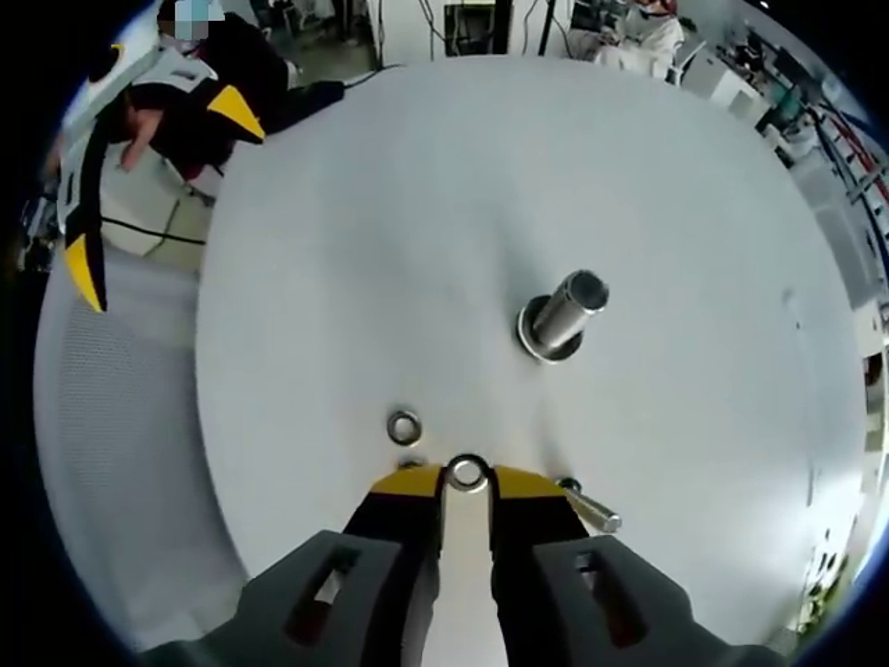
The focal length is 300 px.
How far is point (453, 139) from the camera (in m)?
0.209
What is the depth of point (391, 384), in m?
0.160
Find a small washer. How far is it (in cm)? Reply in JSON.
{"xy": [403, 424], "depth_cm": 15.5}
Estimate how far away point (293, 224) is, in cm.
19.0
